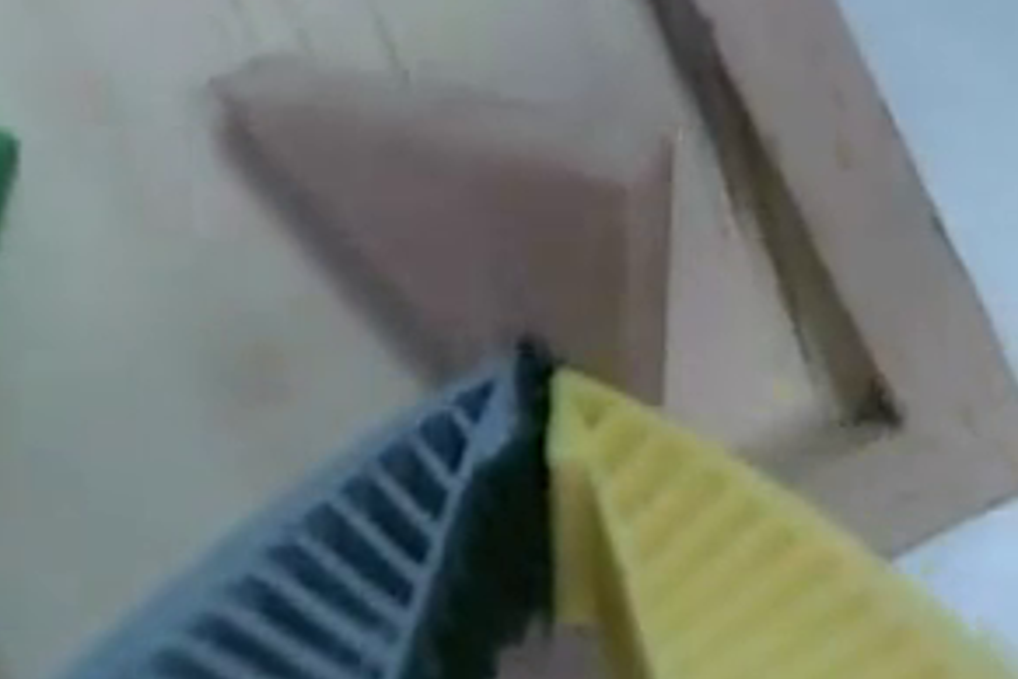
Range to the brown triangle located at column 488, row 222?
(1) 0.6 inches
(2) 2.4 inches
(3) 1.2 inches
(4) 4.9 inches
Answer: (4)
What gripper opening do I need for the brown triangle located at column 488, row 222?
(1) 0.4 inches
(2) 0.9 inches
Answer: (2)
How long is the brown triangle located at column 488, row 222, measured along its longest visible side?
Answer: 1.3 inches
